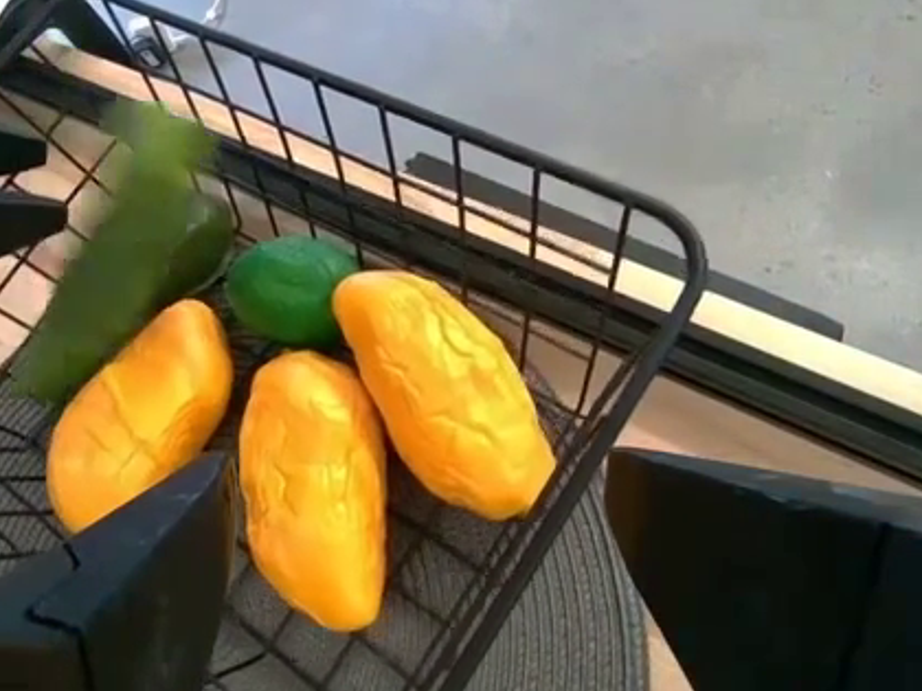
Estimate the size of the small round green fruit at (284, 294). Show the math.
Real size: about 5.1 cm
Opposite edges: (272, 343), (301, 235)
Apparent size = sqrt((301 - 272)^2 + (343 - 235)^2) = 112 px
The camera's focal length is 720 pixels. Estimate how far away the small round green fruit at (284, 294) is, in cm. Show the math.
Depth = focal length * real size / apparent size = 720 * 5.1 / 112 = 32.8 cm
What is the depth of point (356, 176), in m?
0.375
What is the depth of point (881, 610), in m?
0.058
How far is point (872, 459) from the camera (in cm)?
27.4
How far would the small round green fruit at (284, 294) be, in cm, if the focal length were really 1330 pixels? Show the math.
Depth = focal length * real size / apparent size = 1330 * 5.1 / 112 = 60.6 cm
